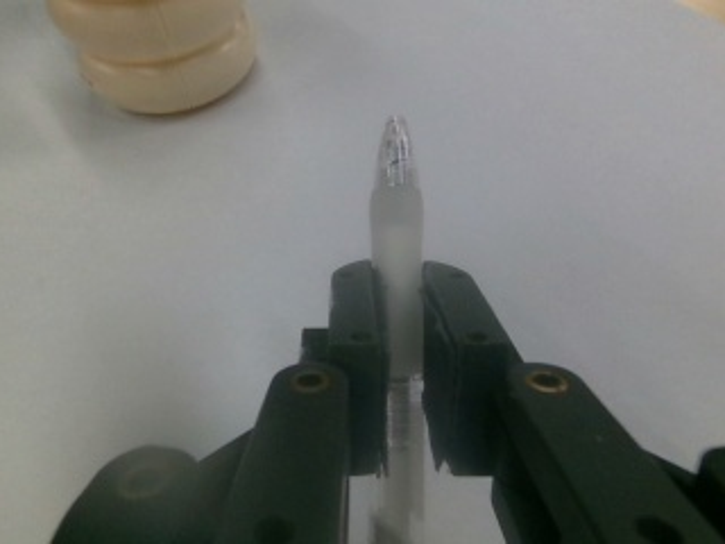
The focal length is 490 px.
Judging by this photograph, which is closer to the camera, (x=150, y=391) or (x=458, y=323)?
(x=458, y=323)

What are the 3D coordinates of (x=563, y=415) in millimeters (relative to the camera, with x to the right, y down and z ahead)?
(24, 18, 60)

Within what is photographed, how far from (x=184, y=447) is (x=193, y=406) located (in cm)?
1.5

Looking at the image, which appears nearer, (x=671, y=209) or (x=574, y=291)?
(x=574, y=291)

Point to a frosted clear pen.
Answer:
(397, 243)

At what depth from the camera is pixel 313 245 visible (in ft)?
0.73

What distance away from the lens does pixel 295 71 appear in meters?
0.30

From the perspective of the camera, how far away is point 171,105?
0.26 meters

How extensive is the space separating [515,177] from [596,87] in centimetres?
9.2

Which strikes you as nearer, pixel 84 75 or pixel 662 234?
pixel 662 234

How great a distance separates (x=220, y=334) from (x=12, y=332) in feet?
0.29

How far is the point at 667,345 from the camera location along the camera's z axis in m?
0.19

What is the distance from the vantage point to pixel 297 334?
0.20 meters

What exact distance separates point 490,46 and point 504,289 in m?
0.18

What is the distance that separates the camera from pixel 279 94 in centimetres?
28.6

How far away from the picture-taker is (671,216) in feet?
0.75

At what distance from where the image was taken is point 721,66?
0.29m

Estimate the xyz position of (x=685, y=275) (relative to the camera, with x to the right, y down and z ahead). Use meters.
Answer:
(0.137, 0.001, 0.210)
